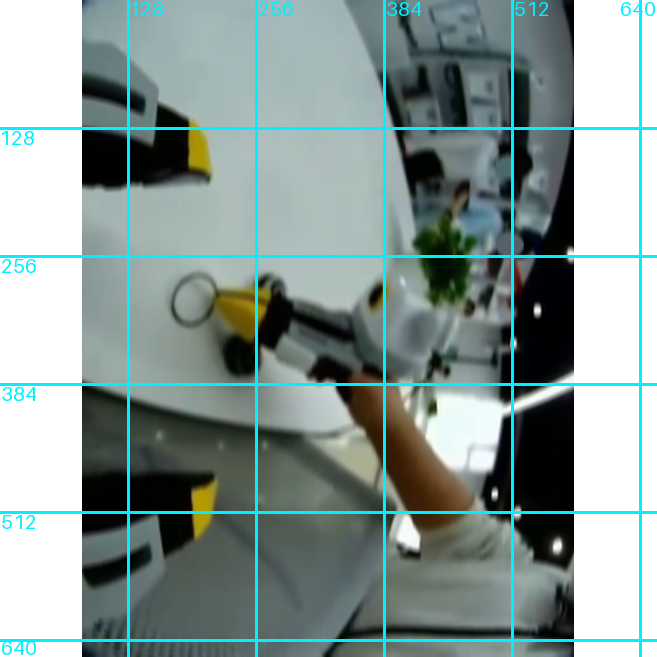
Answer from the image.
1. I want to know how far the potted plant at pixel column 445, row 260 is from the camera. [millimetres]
814
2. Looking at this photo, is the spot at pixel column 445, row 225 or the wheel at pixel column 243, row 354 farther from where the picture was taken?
spot at pixel column 445, row 225
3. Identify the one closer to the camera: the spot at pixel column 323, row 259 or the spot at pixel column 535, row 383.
spot at pixel column 323, row 259
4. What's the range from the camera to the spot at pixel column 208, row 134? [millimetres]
171
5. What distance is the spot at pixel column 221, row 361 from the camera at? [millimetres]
233
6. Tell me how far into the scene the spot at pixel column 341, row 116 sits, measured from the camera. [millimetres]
406
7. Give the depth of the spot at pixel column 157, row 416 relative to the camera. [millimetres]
185
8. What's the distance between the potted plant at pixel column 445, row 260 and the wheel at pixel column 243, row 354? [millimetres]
797
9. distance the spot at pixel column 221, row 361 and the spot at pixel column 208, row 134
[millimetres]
216
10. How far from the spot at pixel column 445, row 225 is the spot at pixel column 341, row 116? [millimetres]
558
